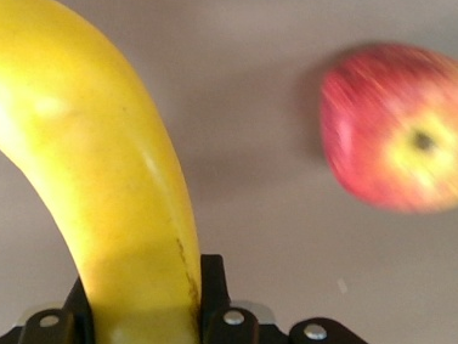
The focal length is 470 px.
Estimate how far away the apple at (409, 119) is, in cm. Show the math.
Actual span ~ 6.9 cm
Endpoints: (409, 45), (409, 212)
Apparent span = 212 - 45 = 167 px
Depth = focal length * actual span / apparent span = 470 * 6.9 / 167 = 19.4 cm
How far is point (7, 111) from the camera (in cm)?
11.0
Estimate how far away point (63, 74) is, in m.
0.111
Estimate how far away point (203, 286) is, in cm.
13.5
